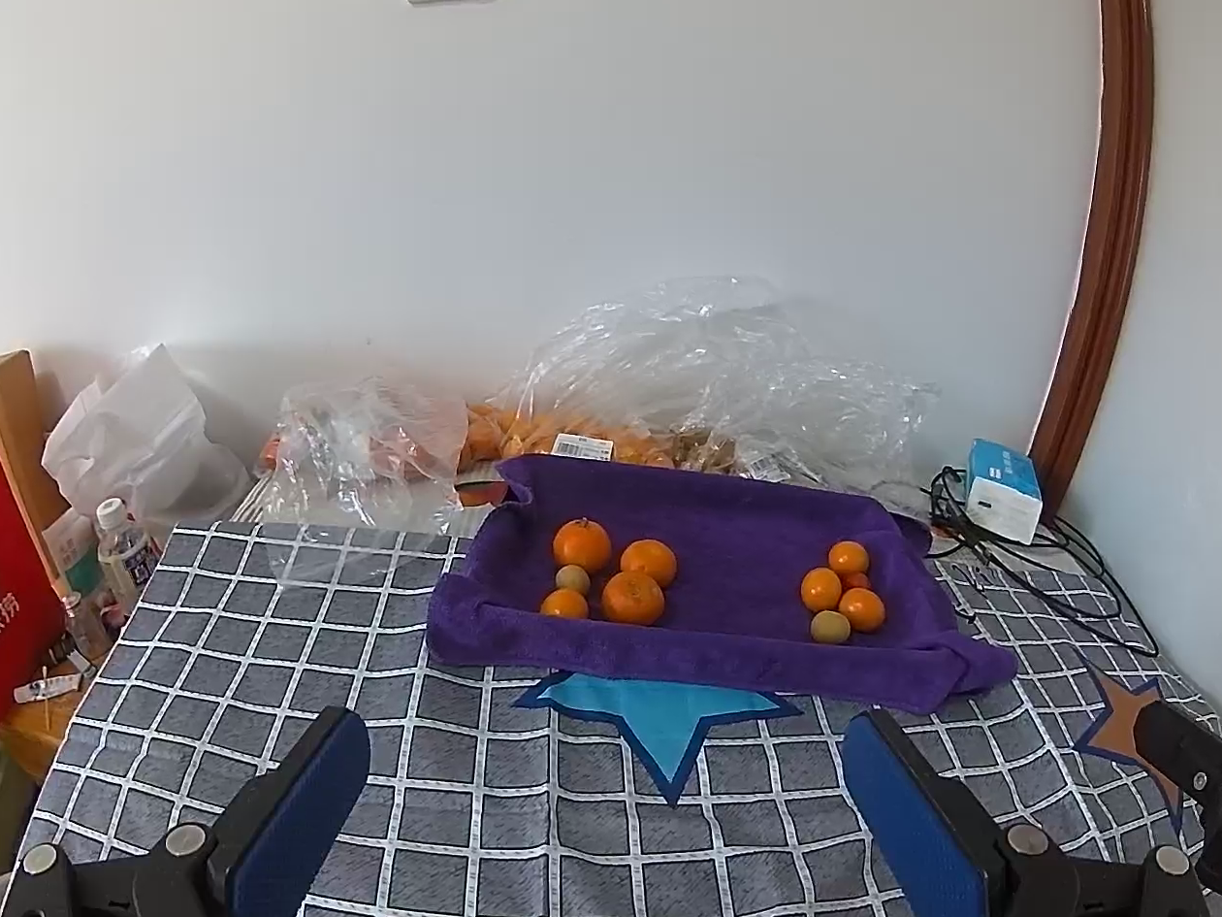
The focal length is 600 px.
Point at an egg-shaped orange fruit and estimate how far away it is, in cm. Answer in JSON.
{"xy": [580, 543], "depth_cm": 42.4}
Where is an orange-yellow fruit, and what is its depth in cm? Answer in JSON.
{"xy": [651, 557], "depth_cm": 42.2}
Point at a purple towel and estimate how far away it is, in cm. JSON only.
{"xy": [915, 667], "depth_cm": 34.8}
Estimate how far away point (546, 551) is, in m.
0.458
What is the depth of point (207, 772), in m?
0.263
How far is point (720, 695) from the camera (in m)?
0.363
